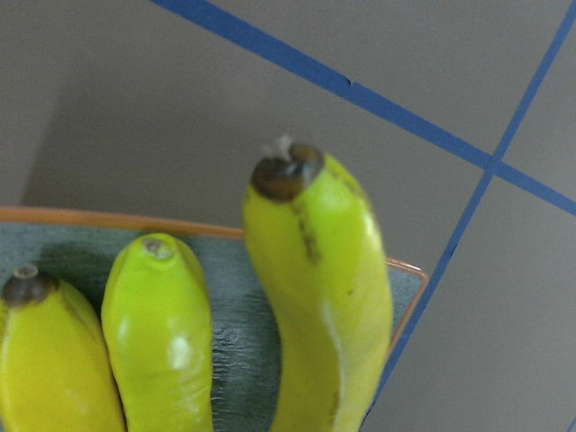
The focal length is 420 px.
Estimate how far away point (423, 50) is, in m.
0.226
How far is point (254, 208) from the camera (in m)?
0.110
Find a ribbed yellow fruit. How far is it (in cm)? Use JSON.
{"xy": [315, 247], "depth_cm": 11.1}
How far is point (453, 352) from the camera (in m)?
0.351
